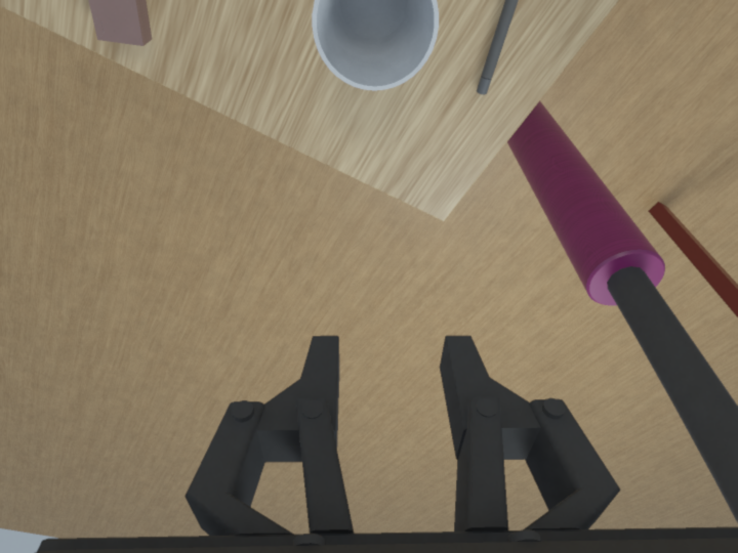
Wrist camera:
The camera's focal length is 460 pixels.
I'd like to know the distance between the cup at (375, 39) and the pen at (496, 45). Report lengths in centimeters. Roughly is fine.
10
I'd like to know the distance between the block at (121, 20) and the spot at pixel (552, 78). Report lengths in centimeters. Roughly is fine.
37
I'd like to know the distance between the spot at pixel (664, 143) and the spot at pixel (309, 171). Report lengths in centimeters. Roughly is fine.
112
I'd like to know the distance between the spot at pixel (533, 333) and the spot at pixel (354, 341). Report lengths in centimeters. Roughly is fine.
78
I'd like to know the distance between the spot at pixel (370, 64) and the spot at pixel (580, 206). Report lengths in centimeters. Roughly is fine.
38
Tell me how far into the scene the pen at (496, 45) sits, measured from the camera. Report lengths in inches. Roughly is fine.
15
